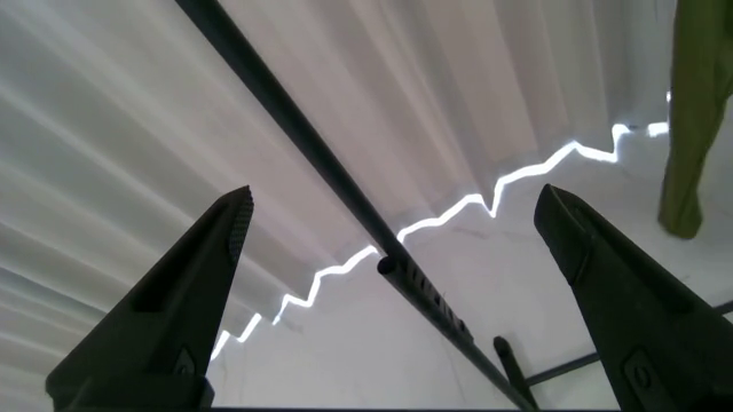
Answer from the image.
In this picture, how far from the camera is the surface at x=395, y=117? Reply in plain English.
Looking through the camera, the surface at x=395, y=117 is about 109.0 cm away.

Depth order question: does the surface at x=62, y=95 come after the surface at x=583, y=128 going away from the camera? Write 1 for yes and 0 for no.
0

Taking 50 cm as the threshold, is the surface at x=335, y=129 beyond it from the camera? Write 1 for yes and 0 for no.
1

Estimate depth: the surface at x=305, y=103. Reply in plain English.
The surface at x=305, y=103 sits 101.1 cm from the camera.

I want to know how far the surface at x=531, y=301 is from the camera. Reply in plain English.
The distance between the camera and the surface at x=531, y=301 comes out to 103.5 cm.

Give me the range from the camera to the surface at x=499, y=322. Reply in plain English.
The camera is separated from the surface at x=499, y=322 by 104.7 cm.

